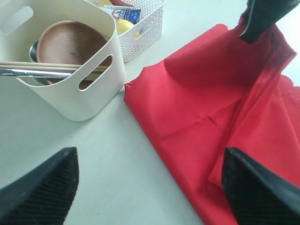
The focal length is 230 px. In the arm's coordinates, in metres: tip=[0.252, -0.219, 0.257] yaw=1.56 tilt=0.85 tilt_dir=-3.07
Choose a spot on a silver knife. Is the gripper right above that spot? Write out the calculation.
Silver knife: at (27, 72)
Where the gripper would land: (166, 205)
Gap right in the image ≈ -0.195 m
Gap up in the image ≈ 0.172 m
Image right, in the arm's axes = (cos(yaw), sin(yaw)) = (cos(1.56), sin(1.56)) = (0.011, 1.000)
Image up, in the arm's axes = (-sin(yaw), cos(yaw)) = (-1.000, 0.011)
Move = gap right × image right + gap up × image up = -0.195 × (0.011, 1.000) + 0.172 × (-1.000, 0.011) = (-0.174, -0.193) m
Target = tip + move = (0.252, -0.219) + (-0.174, -0.193) = (0.078, -0.412) m
Distance to move = √((-0.174)² + (-0.193)²) = 0.260 m
Lined up (within 0.02 m)? 0.260 ≥ 0.02, so no
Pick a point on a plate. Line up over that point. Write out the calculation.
Plate: at (70, 44)
Where the gripper would land: (166, 205)
Gap right in the image ≈ -0.160 m
Gap up in the image ≈ 0.257 m
Image right, in the arm's axes = (cos(yaw), sin(yaw)) = (cos(1.56), sin(1.56)) = (0.011, 1.000)
Image up, in the arm's axes = (-sin(yaw), cos(yaw)) = (-1.000, 0.011)
Move = gap right × image right + gap up × image up = -0.160 × (0.011, 1.000) + 0.257 × (-1.000, 0.011) = (-0.259, -0.157) m
Target = tip + move = (0.252, -0.219) + (-0.259, -0.157) = (-0.007, -0.376) m
Distance to move = √((-0.259)² + (-0.157)²) = 0.303 m
Lined up before the move (within 0.02 m)? 0.303 ≥ 0.02, so no
